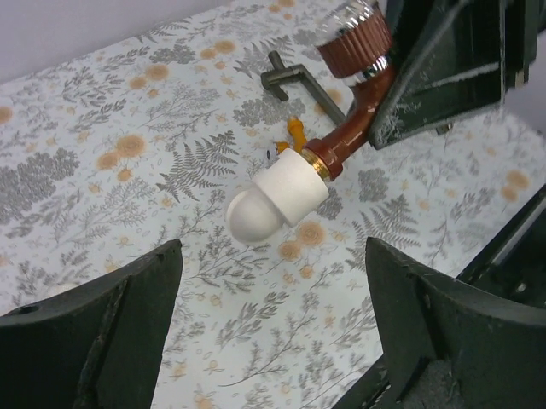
[request] How far is pixel (155,126) from where the picture was taken? Use a full sentence.
[reply] Pixel (155,126) has a depth from the camera of 550 millimetres.
[request] Roughly how much farther back than pixel (304,258) is pixel (310,103)? Use a full sentence.
[reply] From the viewpoint, pixel (310,103) is farther than pixel (304,258) by approximately 143 millimetres.
[request] Tell me the distance from the camera to pixel (151,269). Use a full sentence.
[reply] From the viewpoint of this photo, pixel (151,269) is 114 millimetres away.
[request] How far away does pixel (31,164) sit from the point where this was shot? Use a full sentence.
[reply] The camera depth at pixel (31,164) is 493 millimetres.
